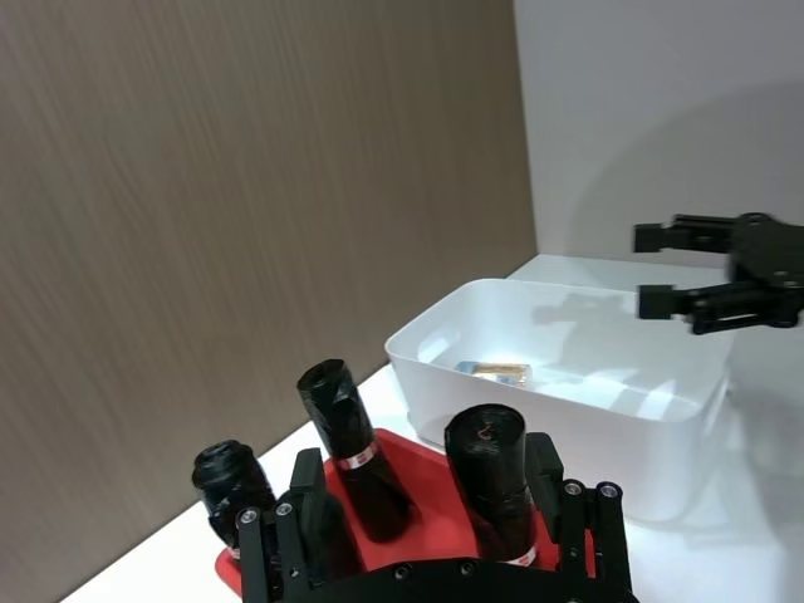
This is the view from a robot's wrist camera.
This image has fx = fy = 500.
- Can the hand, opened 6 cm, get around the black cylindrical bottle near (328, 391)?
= yes
